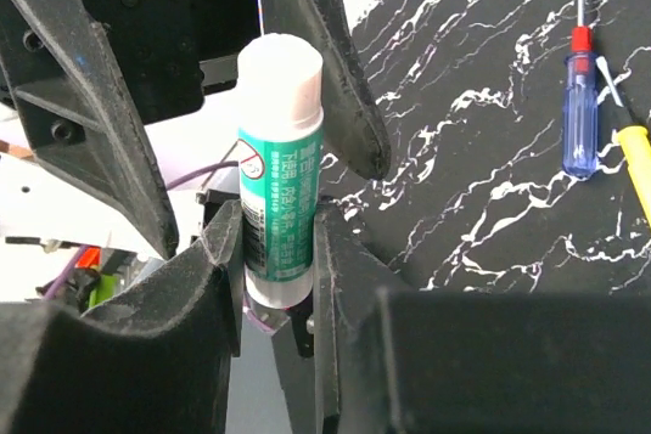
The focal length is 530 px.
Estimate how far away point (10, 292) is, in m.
2.428
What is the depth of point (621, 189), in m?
0.357
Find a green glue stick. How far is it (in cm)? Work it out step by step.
Location: (280, 182)
Edge pixels: (239, 172), (319, 172)
Apparent span = 319 - 239 = 80 px
Actual span: about 1.8 cm
Distance from the camera = focal length * actual span / apparent span = 530 * 1.8 / 80 = 11.9 cm
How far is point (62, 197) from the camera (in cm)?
46.0
